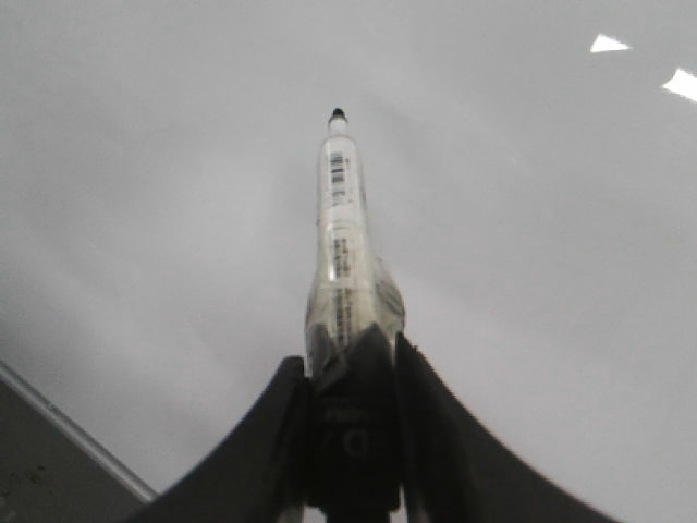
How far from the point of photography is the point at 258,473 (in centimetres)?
7.2

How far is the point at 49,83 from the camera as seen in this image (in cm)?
34.0

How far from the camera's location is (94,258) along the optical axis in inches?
14.52

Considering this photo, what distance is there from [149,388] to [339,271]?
0.31 metres

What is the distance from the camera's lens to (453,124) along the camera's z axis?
9.68 inches

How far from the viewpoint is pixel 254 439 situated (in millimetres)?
82

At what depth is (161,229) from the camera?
1.102 feet

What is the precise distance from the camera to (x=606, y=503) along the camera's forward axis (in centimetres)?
25.8

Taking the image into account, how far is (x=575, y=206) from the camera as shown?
9.17 inches

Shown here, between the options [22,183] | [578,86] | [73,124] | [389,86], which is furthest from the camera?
[22,183]

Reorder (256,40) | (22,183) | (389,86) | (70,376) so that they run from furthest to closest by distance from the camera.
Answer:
(70,376), (22,183), (256,40), (389,86)

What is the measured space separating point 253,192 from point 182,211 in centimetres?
5.4

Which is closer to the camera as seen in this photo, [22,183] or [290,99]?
[290,99]

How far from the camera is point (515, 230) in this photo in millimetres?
246

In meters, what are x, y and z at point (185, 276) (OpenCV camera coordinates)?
(-0.100, 0.017, 0.338)

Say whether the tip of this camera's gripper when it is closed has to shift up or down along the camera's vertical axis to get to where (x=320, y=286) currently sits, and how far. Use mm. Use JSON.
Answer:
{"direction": "up", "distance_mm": 24}

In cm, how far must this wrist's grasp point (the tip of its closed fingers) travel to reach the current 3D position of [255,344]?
22.1

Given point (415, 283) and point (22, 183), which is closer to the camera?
point (415, 283)

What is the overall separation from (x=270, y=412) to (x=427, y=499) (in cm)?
3.5

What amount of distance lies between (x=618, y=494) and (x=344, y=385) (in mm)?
222

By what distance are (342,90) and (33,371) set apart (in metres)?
0.35

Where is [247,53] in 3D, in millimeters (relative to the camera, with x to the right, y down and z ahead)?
(-51, -101, 280)

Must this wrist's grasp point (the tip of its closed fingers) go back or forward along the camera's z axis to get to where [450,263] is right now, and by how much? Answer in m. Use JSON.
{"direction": "forward", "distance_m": 0.146}

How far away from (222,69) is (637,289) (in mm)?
229

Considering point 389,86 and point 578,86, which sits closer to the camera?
point 578,86

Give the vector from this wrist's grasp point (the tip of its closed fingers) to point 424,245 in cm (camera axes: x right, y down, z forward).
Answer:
(3.6, -3.4, 14.9)

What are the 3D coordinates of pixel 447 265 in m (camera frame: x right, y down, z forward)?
(0.050, 0.008, 0.263)
